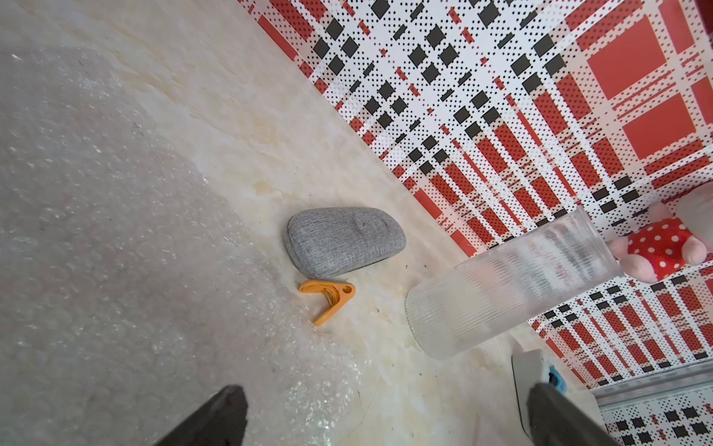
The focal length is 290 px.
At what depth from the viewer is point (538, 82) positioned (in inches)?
16.48

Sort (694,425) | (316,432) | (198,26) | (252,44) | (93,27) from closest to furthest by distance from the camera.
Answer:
(316,432)
(93,27)
(198,26)
(252,44)
(694,425)

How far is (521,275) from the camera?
0.267 meters

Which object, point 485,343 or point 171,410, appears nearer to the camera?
point 171,410

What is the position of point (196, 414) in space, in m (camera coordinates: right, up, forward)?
(-0.041, -0.047, 0.080)

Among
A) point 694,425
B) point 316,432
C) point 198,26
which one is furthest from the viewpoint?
point 694,425

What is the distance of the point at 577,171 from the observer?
1.535 ft

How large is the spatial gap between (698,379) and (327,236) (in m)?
0.897

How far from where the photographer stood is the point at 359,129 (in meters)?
0.538

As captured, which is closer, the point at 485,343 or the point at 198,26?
the point at 198,26

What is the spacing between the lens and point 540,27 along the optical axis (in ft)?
1.263

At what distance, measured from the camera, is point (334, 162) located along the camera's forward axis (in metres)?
0.393

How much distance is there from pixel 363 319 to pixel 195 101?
242mm

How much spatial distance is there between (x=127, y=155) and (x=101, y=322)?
4.24 inches

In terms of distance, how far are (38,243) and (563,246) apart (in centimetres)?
35.3

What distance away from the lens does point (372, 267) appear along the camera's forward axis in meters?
0.334

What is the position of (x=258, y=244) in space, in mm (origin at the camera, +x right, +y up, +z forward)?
(-79, -17, 250)

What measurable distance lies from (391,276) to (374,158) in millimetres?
206

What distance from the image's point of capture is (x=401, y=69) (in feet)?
1.525

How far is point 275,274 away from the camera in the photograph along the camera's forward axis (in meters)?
0.243

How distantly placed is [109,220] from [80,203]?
15mm

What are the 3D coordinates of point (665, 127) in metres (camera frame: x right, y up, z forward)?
(0.459, 0.133, 0.397)

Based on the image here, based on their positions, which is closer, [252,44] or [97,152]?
[97,152]
